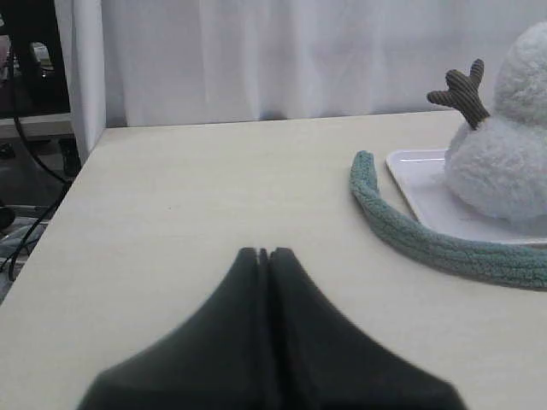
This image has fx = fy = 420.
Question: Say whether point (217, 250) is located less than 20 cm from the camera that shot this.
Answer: Nope.

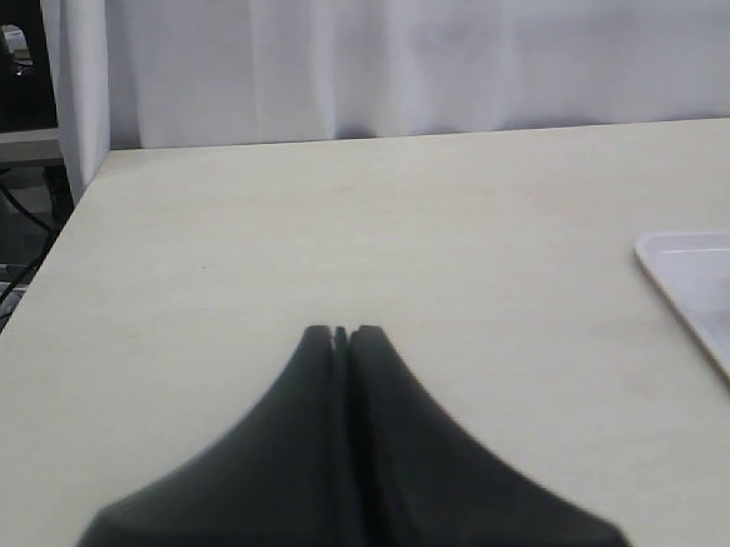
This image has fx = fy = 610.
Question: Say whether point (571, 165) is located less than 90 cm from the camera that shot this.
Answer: Yep.

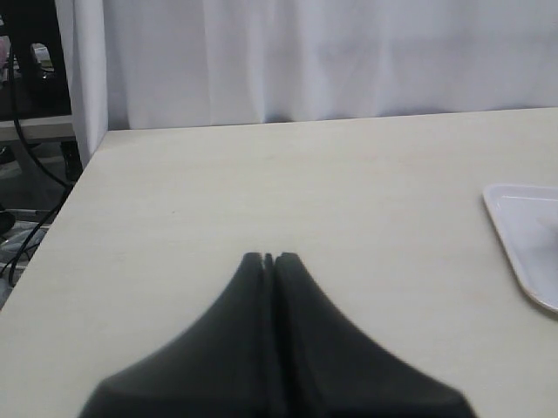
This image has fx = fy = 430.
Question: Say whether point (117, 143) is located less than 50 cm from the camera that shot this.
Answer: Nope.

